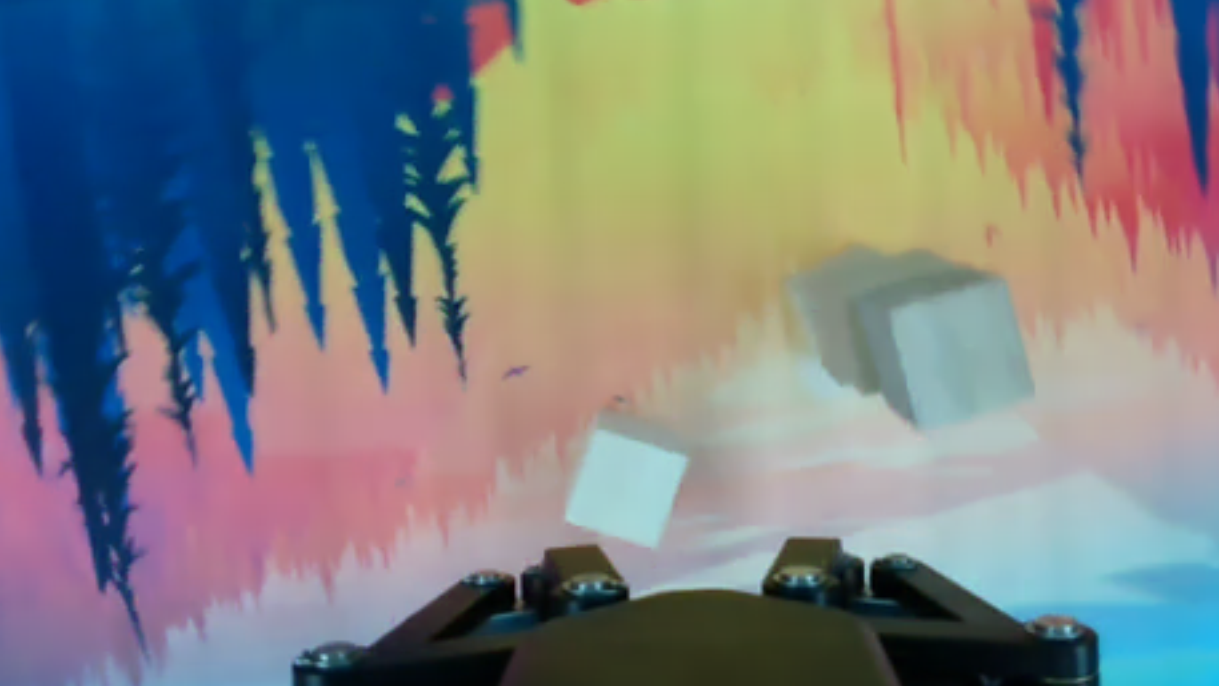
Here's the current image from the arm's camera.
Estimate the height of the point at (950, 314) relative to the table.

11.9 centimeters

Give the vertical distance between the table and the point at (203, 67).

0.0 centimeters

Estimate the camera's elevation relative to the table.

38.7 centimeters

